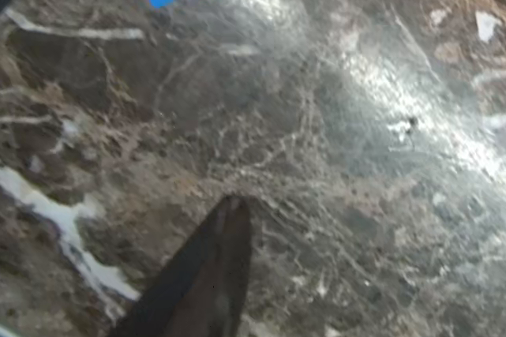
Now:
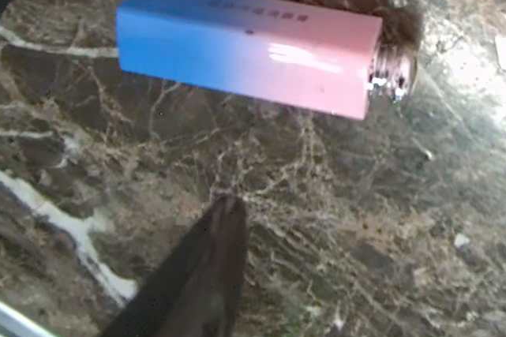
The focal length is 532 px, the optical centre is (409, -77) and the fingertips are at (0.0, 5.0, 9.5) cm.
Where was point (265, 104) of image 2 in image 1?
[271, 78]
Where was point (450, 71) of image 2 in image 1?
[437, 43]
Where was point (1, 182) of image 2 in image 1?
out of view
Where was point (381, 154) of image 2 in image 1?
[373, 121]
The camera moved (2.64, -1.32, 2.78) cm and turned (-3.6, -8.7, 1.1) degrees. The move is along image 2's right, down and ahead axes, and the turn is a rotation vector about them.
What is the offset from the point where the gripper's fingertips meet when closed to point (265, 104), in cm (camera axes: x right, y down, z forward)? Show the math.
Match in image 1: (271, 78)
Lens distortion: small
Without the rotation = (271, 78) rotated by (3.6, 8.7, -1.1) degrees = (359, 40)
Disparity in x = 359 − 265 = 94 px
Pixels from centre = 359 − 409 = -50 px
Depth = (focal length × move right − pixels from centre × move ahead) ÷ disparity = (532 × 2.64 − (-50) × 2.78) ÷ 94 = (1404.48 − (-139)) ÷ 94 = 1543.48 ÷ 94 = 16.4 cm
Right of the camera ≈ -4.4 cm
Down from the camera ≈ 5.2 cm
From the fingertips = (right, down, depth) − fingertips = (-4.4, 5.2, 16.4) − (0.0, 5.0, 9.5) = (-4.4, 0.2, 6.9) cm
Between the fingers? no
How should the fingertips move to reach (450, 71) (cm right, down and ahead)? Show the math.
Match in image 1: (437, 43)
Lens distortion: small
Without the rotation = (437, 43) rotated by (3.6, 8.7, -1.1) degrees = (520, 9)
Disparity in x = 520 − 450 = 70 px
Pixels from centre = 520 − 409 = 111 px
Depth = (focal length × move right − pixels from centre × move ahead) ÷ disparity = (532 × 2.64 − 111 × 2.78) ÷ 70 = (1404.48 − 308.58) ÷ 70 = 1095.9 ÷ 70 = 15.7 cm
Right of the camera ≈ 1.2 cm
Down from the camera ≈ 4.1 cm
From the fingertips = (right, down, depth) − fingertips = (1.2, 4.1, 15.7) − (0.0, 5.0, 9.5) = (1.2, -0.9, 6.2) cm
Between the fingers? no
